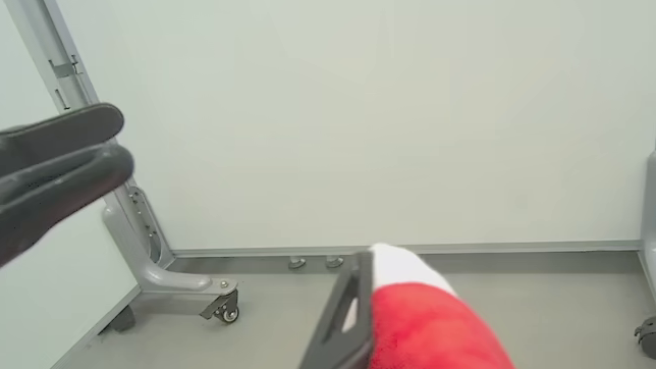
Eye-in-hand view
(1) camera to point <562, 367> distance pls
In cm, please. Roughly is fine. Answer in JSON.
Solution: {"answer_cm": 66}
(2) More than 4 centimetres between the camera and the cloth at pixel <437, 351>? Answer in JSON.
Solution: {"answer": true}
(3) Which has the lower depth value, point <206, 215> or point <385, 51>? Answer in JSON.
Solution: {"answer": "point <385, 51>"}
(4) Please tell me the depth of point <474, 181> as seen from the camera. In cm, please. Roughly is fine. Answer in JSON.
Solution: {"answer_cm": 81}
(5) how far the cloth at pixel <437, 351> from point <385, 51>
In cm, please. Roughly is fine. Answer in JSON.
Solution: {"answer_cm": 73}
